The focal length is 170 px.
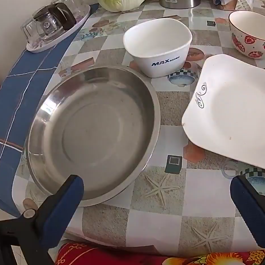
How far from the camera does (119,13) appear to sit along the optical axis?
1.461ft

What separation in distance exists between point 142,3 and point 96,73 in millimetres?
346

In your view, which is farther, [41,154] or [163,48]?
[163,48]

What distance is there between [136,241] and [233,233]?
123 mm

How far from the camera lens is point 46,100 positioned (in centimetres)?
29.8

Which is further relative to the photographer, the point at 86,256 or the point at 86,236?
the point at 86,236

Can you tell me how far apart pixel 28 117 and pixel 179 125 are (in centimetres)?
32.6

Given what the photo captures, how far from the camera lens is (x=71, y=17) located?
0.427 meters

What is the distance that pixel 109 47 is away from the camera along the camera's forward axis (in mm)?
368

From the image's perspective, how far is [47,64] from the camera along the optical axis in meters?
0.415

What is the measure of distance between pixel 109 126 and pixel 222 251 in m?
0.241

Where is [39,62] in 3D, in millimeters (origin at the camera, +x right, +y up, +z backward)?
(-287, 204, -439)

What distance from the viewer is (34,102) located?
0.360 meters

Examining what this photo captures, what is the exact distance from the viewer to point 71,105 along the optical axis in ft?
1.040

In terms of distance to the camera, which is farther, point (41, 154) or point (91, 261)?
point (41, 154)

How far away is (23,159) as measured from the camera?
0.299 m

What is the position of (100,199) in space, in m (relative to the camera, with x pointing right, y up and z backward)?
(-0.040, -0.081, -0.199)
